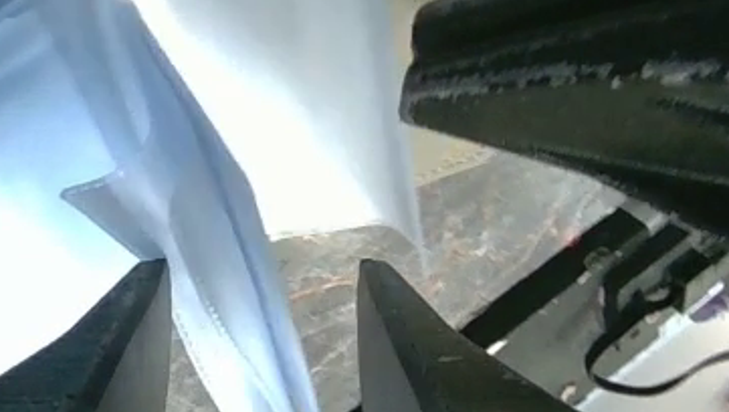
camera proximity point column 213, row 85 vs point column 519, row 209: point column 213, row 85
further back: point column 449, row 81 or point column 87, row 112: point column 87, row 112
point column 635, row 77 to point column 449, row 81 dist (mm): 27
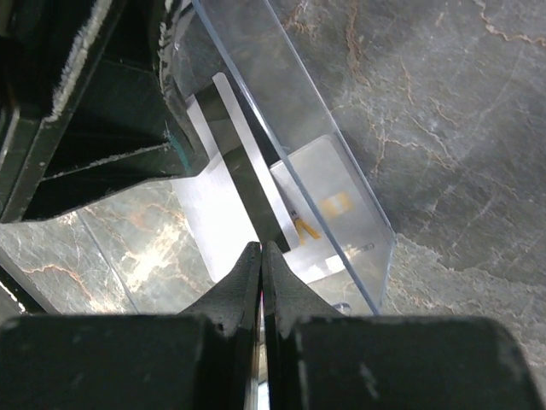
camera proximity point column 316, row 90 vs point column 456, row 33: point column 456, row 33
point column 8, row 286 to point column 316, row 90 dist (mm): 316
